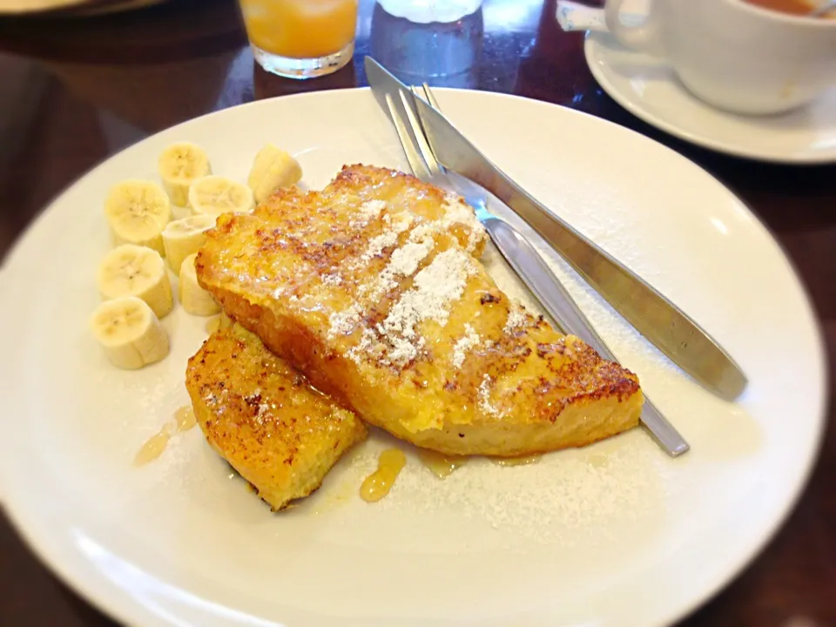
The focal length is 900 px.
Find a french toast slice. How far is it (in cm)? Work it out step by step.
Pixel: (407, 320)
Endpoints: (219, 219), (620, 431)
Size in pixels = √((620 − 219)² + (431 − 219)²) = 454 px
Actual size ≈ 14.4 cm
Depth = focal length × actual size ÷ size in pixels = 900 × 14.4 ÷ 454 = 28.5 cm
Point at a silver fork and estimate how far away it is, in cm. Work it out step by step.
Pixel: (516, 255)
Endpoints: (386, 98), (684, 451)
Size in pixels = √((684 − 386)² + (451 − 98)²) = 462 px
Actual size ≈ 16.6 cm
Depth = focal length × actual size ÷ size in pixels = 900 × 16.6 ÷ 462 = 32.3 cm
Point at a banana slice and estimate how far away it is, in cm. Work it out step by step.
Pixel: (129, 333)
Endpoints: (98, 306), (159, 360)
Size in pixels = √((159 − 98)² + (360 − 306)²) = 81 px
Actual size ≈ 2.6 cm
Depth = focal length × actual size ÷ size in pixels = 900 × 2.6 ÷ 81 = 28.9 cm
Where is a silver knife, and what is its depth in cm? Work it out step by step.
Pixel: (577, 250)
Endpoints: (366, 67), (739, 391)
Size in pixels = √((739 − 366)² + (391 − 67)²) = 494 px
Actual size ≈ 16.8 cm
Depth = focal length × actual size ÷ size in pixels = 900 × 16.8 ÷ 494 = 30.6 cm
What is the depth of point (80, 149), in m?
0.39
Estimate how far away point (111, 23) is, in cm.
44.9
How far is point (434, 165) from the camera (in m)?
0.36
